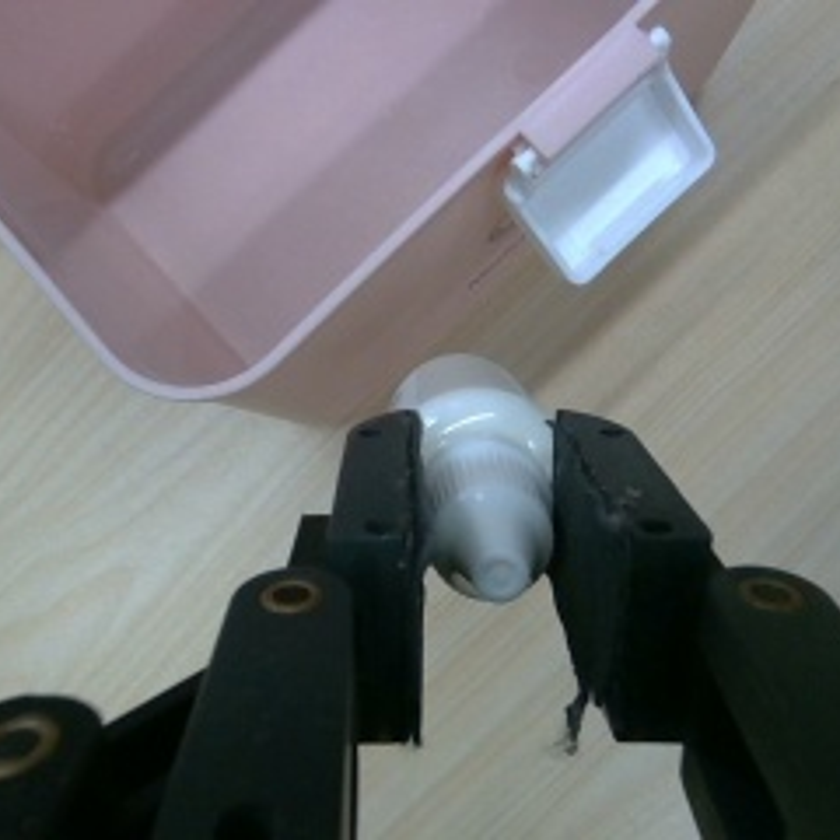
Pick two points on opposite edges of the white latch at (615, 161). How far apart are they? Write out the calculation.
Actual span ≈ 4.7 cm
Endpoints: (528, 234), (687, 102)
Apparent span = √((687 − 528)² + (234 − 102)²) = 207 px
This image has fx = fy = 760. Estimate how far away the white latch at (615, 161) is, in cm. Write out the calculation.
Distance = focal length × actual span ÷ apparent span = 760 × 4.7 ÷ 207 = 17.3 cm
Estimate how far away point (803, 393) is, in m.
0.27
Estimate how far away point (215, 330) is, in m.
0.28
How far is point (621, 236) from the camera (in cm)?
17.6
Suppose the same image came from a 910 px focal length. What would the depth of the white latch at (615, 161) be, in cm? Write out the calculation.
Distance = focal length × actual span ÷ apparent span = 910 × 4.7 ÷ 207 = 20.7 cm
